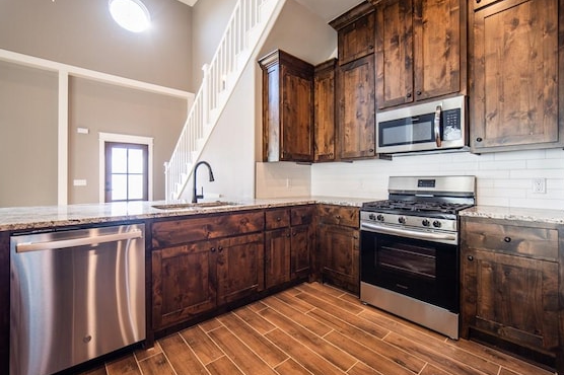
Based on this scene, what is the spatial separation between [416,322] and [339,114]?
2.28 metres

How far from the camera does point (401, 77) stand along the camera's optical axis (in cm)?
251

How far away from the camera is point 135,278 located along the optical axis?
6.08 feet

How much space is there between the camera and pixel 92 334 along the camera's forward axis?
1.70m

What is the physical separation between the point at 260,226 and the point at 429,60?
2170 mm

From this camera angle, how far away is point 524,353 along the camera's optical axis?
69.6 inches

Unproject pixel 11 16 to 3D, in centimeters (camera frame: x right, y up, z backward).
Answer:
(-491, 312, -477)

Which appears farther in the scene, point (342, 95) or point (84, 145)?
point (84, 145)

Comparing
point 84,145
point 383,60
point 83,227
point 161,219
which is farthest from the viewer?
point 84,145

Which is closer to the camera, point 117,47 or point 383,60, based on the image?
point 383,60

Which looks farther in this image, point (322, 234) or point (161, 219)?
point (322, 234)

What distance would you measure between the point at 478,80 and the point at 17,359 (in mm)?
3531

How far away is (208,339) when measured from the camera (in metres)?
2.04

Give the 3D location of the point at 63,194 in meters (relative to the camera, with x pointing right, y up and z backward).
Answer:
(-4.40, -0.12, -5.37)

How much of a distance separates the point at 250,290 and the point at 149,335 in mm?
899

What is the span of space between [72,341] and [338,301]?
2.09 metres

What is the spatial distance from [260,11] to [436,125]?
2.42 meters

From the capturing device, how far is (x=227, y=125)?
11.9 feet

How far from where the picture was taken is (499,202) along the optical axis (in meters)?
2.29

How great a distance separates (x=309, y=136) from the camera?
3.44 metres

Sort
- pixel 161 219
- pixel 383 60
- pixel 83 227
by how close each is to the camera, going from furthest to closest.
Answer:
pixel 383 60
pixel 161 219
pixel 83 227

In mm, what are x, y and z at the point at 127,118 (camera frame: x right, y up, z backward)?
(-3654, 1654, -6244)

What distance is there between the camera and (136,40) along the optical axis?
245 inches
